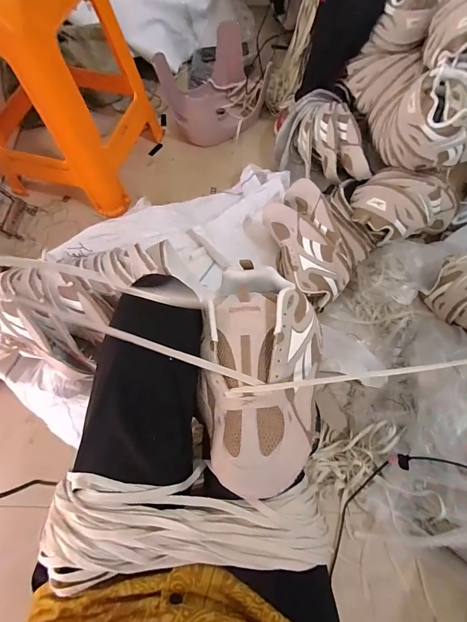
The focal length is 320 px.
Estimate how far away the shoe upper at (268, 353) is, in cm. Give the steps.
Edges: (266, 268), (251, 501)
True size ≈ 27.0 cm
Apparent size = √((266 − 251)² + (501 − 268)²) = 233 px
Depth = focal length × true size ÷ apparent size = 320 × 27.0 ÷ 233 = 37.1 cm
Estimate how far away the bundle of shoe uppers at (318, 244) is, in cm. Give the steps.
Edges: (269, 205), (348, 284)
True size ≈ 25.5 cm
Apparent size = √((348 − 269)² + (284 − 205)²) = 112 px
Depth = focal length × true size ÷ apparent size = 320 × 25.5 ÷ 112 = 72.9 cm
